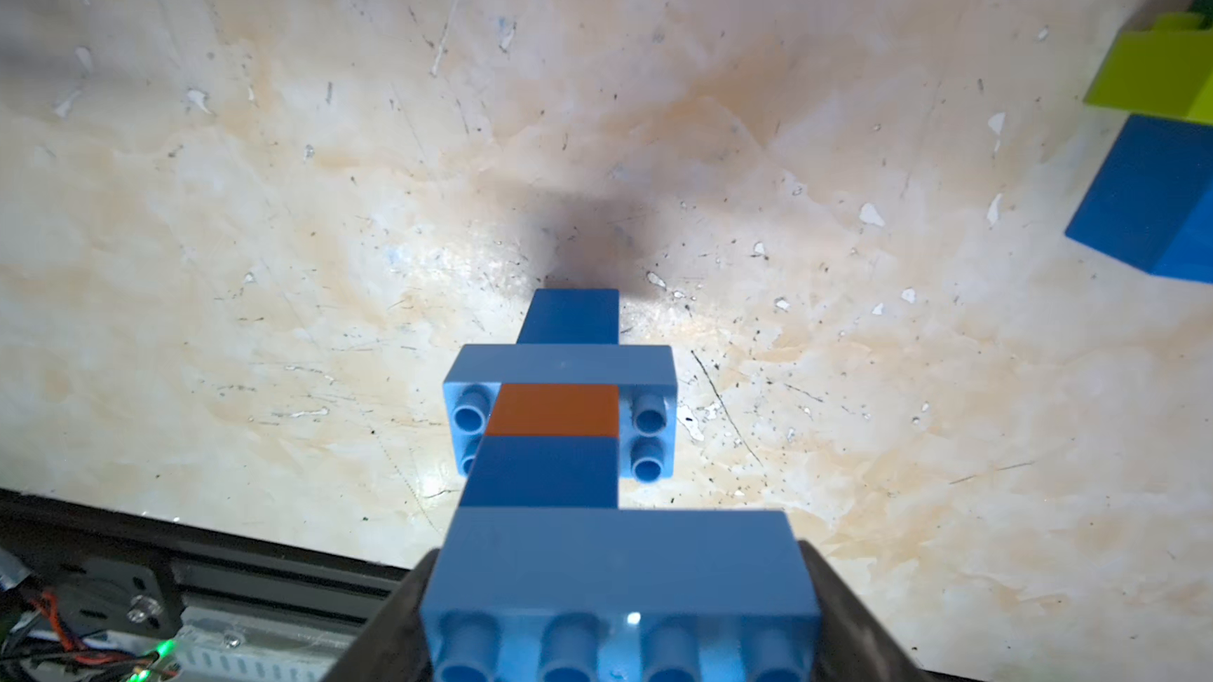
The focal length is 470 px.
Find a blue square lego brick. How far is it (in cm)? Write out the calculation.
Pixel: (626, 604)
Opposite edges: (422, 616), (819, 621)
Span in the image = √((819 - 422)² + (621 - 616)²) = 397 px
Physical span ≈ 6.3 cm
Distance = focal length × physical span / span in the image = 470 × 6.3 / 397 = 7.5 cm
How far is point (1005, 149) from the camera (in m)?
0.154
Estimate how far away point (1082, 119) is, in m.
0.149
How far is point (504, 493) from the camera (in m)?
0.098
